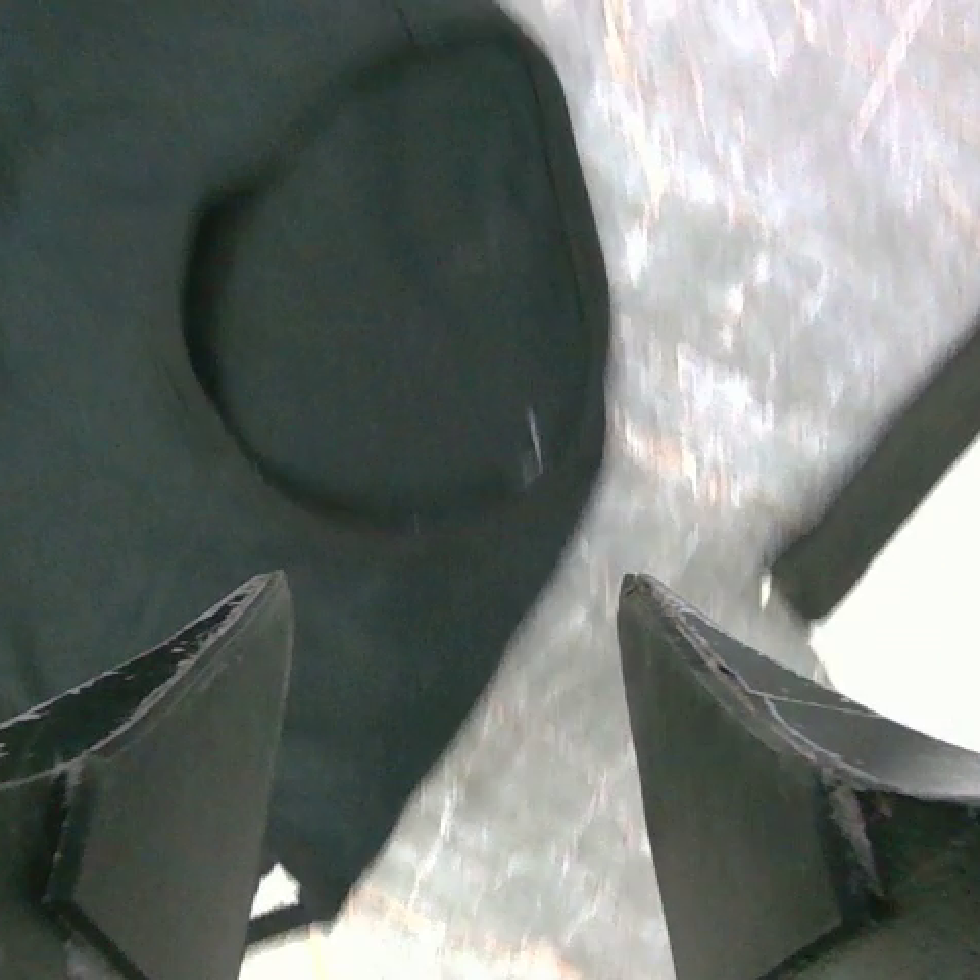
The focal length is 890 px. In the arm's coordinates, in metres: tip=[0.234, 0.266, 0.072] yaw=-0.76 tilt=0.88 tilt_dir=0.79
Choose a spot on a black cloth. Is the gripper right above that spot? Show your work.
Black cloth: pixel (158, 341)
Spot straight below the gripper: (449, 562)
Error right in the image ≈ -0.069 m
Error up in the image ≈ 0.052 m
Image right, in the arm's axes = (cos(yaw), sin(yaw)) = (cos(-0.76), sin(-0.76)) = (0.725, -0.689)
Image up, in the arm's axes = (-sin(yaw), cos(yaw)) = (0.689, 0.725)
Move = error right × image right + error up × image up = -0.069 × (0.725, -0.689) + 0.052 × (0.689, 0.725) = (-0.014, 0.085) m
Target = tip + move = (0.234, 0.266) + (-0.014, 0.085) = (0.220, 0.351) m
Length of the move = √((-0.014)² + 0.085²) = 0.086 m
Lined up (within 0.02 m)? 0.086 ≥ 0.02, so no
